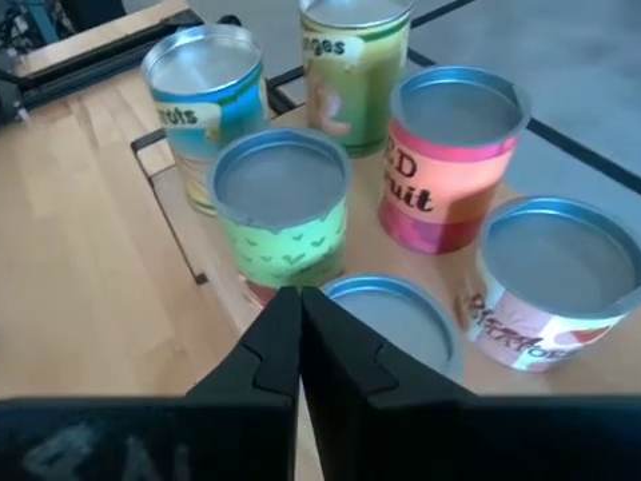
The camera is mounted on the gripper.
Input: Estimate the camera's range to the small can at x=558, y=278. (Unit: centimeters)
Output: 18.5 cm.
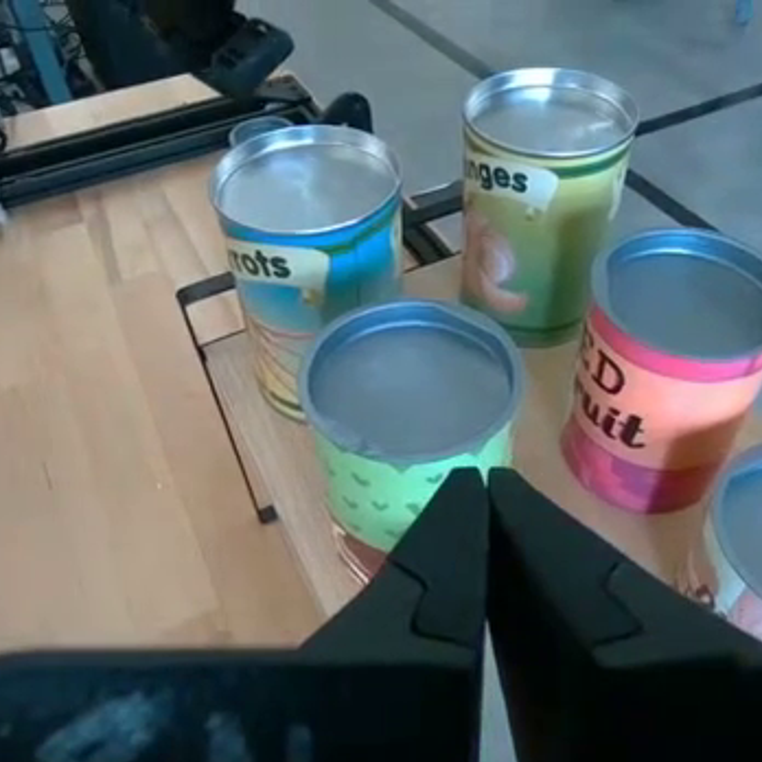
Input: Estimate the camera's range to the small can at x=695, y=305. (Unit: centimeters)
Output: 23.1 cm.
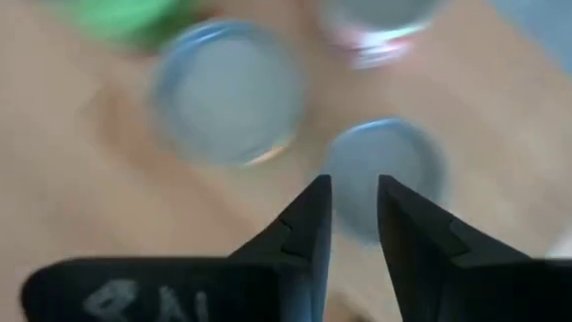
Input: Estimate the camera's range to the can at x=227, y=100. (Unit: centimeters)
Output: 14.2 cm.
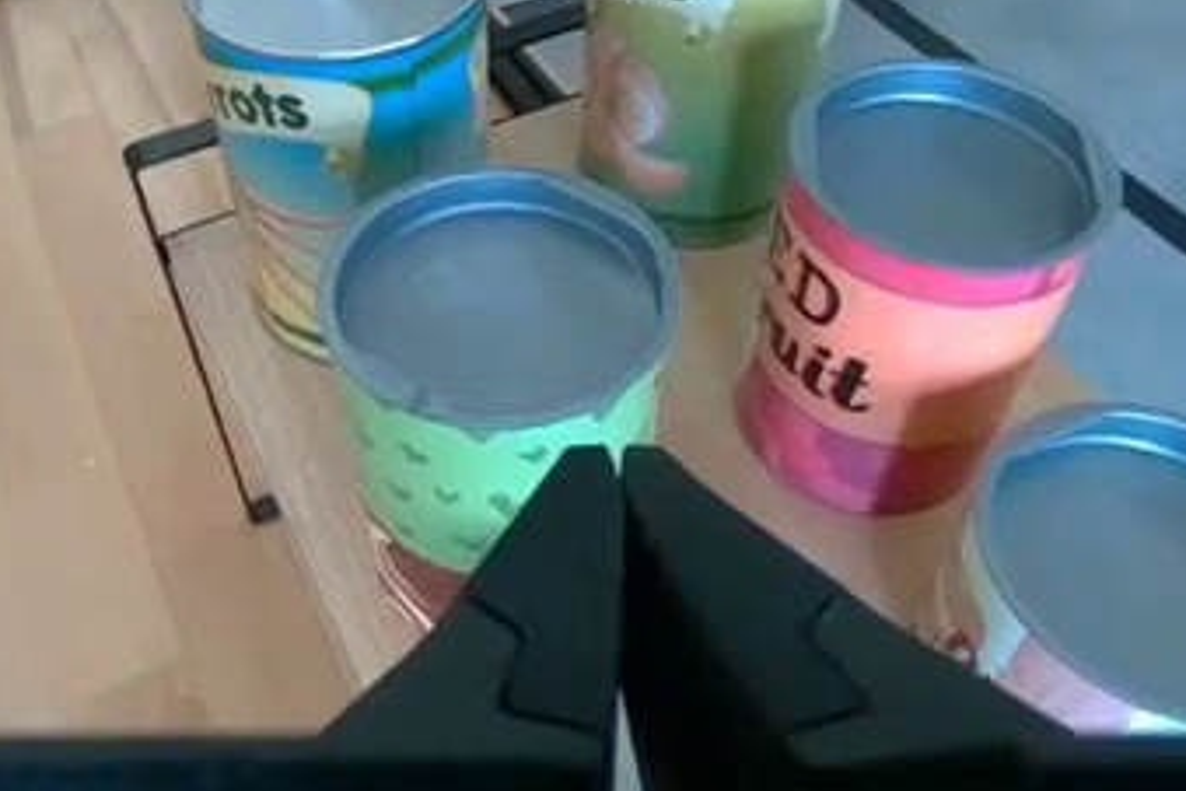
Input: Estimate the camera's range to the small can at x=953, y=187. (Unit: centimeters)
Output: 23.0 cm.
